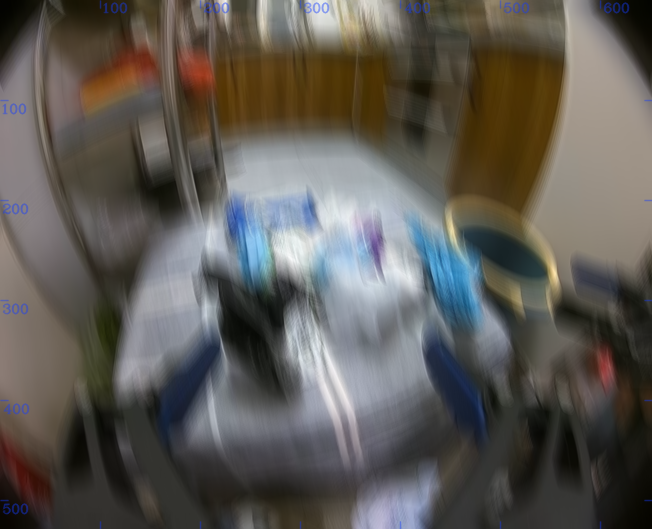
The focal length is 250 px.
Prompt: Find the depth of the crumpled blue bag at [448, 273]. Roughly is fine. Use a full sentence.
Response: The z-distance from the camera to the crumpled blue bag at [448, 273] is 0.31 m.

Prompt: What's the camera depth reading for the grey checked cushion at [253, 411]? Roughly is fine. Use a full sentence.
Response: The grey checked cushion at [253, 411] lies at roughly 0.20 m from the camera.

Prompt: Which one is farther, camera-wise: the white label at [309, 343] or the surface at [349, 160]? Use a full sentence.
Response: Comparing how far the white label at [309, 343] and the surface at [349, 160] are from the camera, the farther is the surface at [349, 160].

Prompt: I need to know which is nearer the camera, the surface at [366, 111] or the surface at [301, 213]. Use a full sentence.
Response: Weighing the surface at [366, 111] against the surface at [301, 213] for camera distance, the nearer is the surface at [301, 213].

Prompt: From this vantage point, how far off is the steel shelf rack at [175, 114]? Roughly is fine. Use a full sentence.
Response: The distance between the lens and the steel shelf rack at [175, 114] is 0.33 m.

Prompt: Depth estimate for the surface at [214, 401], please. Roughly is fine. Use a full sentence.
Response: The depth of the surface at [214, 401] is 0.20 m.

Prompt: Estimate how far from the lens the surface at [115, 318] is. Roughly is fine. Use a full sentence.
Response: Measured from the camera, the surface at [115, 318] is 0.40 m away.

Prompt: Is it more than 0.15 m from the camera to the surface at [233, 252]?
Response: Yes

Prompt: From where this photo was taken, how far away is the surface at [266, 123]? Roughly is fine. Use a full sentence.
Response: From the viewpoint of this photo, the surface at [266, 123] is 1.47 m away.

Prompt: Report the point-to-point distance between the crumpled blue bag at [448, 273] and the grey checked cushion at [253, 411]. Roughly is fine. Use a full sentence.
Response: The estimated distance from the grey checked cushion at [253, 411] to the crumpled blue bag at [448, 273] is 0.29 m.

